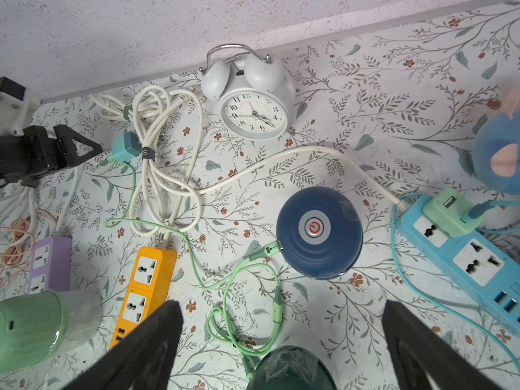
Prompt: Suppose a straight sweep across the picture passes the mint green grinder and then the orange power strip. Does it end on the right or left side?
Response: Right.

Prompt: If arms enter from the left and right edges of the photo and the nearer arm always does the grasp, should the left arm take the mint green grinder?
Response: Yes.

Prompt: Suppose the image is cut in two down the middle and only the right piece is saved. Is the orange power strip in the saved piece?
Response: No.

